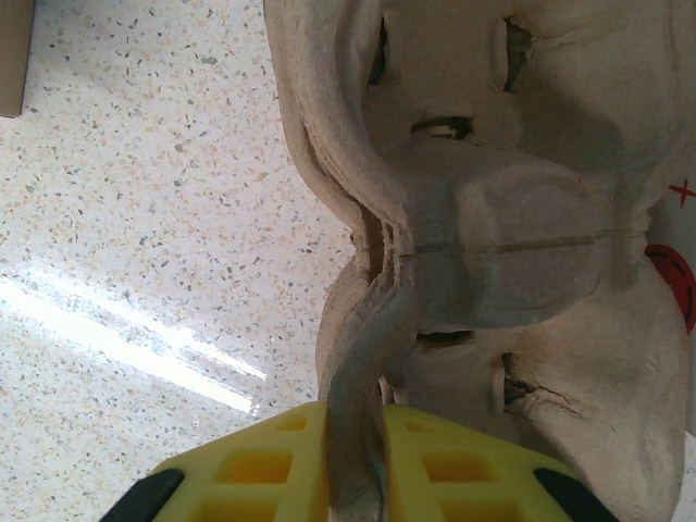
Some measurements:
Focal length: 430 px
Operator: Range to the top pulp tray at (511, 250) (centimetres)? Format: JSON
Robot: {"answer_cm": 9.0}
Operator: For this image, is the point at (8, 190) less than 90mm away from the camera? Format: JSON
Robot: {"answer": false}
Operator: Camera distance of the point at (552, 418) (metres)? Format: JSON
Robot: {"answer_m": 0.130}
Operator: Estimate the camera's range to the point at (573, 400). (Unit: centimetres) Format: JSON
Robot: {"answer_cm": 12.7}
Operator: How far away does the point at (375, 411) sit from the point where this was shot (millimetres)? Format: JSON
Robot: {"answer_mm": 90}
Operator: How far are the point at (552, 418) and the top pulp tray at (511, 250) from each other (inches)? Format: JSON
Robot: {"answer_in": 2.7}
